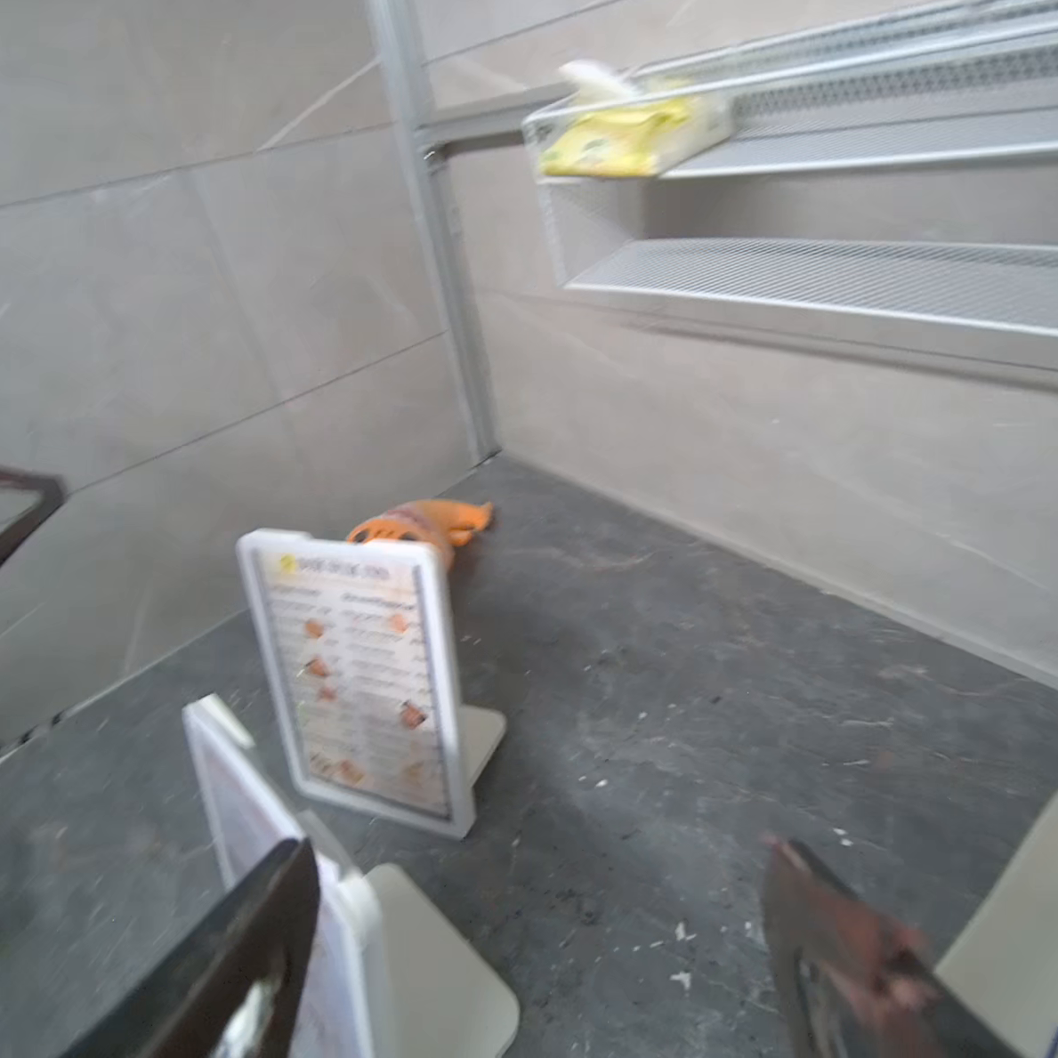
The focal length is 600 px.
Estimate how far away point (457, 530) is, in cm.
75.1
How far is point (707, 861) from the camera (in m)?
0.410
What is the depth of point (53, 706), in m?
0.700
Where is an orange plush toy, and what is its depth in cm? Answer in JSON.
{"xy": [393, 521], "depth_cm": 65.2}
